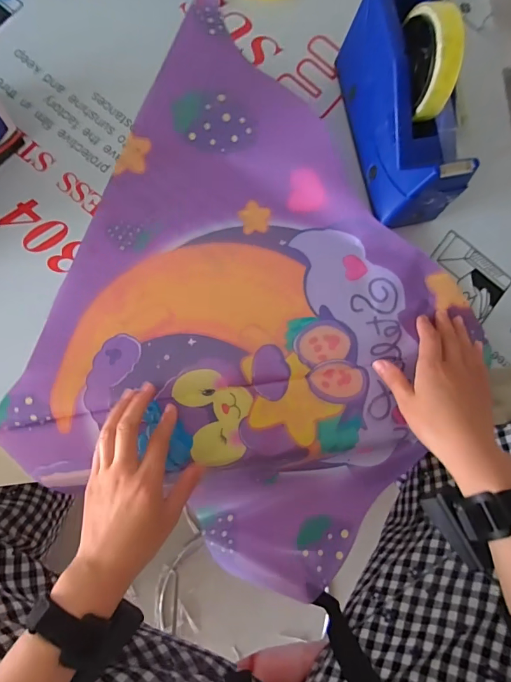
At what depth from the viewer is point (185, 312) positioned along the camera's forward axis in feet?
1.400

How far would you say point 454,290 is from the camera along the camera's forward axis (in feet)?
1.570

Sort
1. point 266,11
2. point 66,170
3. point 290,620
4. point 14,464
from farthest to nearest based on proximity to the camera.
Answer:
point 290,620 → point 266,11 → point 66,170 → point 14,464

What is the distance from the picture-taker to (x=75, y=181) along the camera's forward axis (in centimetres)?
43.2

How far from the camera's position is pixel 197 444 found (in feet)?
1.311

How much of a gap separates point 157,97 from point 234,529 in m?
0.528

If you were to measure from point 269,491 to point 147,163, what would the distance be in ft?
1.367

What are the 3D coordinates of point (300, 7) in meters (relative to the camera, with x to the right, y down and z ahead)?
(0.051, -0.388, 0.511)

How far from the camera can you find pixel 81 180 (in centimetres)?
43.3

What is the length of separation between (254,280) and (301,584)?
34.8 centimetres

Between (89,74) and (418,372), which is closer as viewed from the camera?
(418,372)

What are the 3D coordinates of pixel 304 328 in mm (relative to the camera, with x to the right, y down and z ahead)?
(52, -12, 441)

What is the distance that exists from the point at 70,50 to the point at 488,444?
57.5cm

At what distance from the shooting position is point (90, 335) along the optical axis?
40.5 cm

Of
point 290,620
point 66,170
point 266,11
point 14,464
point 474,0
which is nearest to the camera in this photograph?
point 14,464

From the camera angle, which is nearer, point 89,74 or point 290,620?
point 89,74

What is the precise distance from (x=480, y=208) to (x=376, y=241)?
0.449 feet

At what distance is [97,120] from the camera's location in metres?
0.447

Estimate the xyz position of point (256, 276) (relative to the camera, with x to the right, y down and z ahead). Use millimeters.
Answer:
(0, -68, 444)

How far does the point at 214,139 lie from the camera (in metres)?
0.459

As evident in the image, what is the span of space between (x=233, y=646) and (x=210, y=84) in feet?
3.184

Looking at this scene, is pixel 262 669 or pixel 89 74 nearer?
pixel 262 669

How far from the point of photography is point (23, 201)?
423 millimetres
